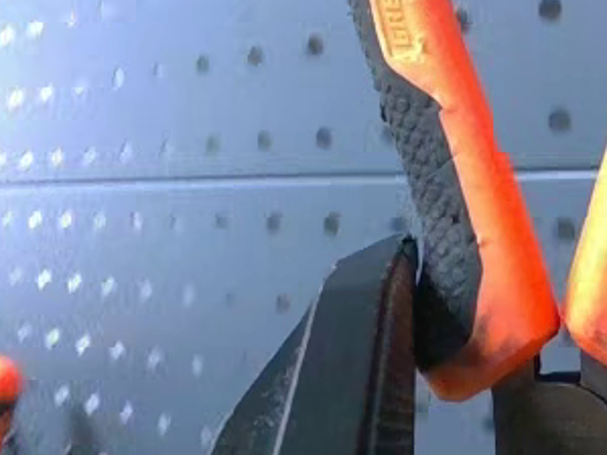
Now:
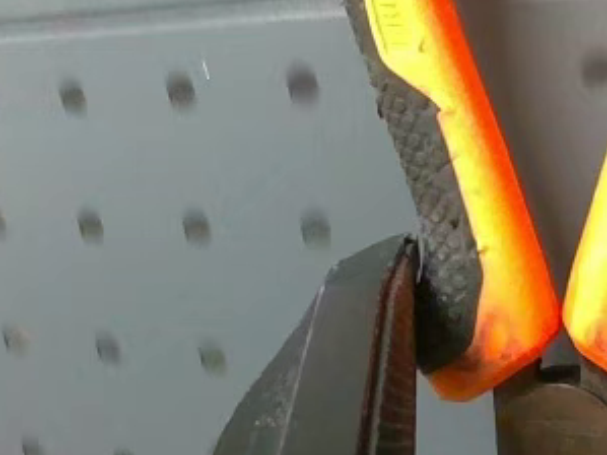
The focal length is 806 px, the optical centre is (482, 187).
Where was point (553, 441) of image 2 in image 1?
moved
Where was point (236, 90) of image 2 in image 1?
[544, 237]
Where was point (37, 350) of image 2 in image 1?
hidden
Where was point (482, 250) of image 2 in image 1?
moved
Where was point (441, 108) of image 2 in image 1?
moved
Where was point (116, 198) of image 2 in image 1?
hidden
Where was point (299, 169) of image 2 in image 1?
hidden
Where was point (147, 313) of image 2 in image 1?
hidden
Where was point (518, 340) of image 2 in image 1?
moved
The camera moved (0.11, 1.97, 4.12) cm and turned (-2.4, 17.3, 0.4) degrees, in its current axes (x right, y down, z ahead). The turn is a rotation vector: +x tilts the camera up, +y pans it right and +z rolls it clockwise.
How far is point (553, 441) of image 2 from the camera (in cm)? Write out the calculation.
Match in image 1: it moved, so can't triangulate
Depth ≈ 9.6 cm
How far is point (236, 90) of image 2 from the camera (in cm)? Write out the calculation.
Match in image 1: (544, 237)
Lens distortion: small
Without the rotation = (544, 237) rotated by (2.4, -17.3, -0.4) degrees = (298, 204)
Shift in y = 204 - 90 = 114 px
Pixels from centre = 204 - 187 = 17 px
Depth = (focal length * move down - pixels from centre * move ahead) / shift = (806 * 1.97 - 17 * 4.12) / 114 = (1587.82 - 70.04) / 114 = 1517.78 / 114 = 13.3 cm
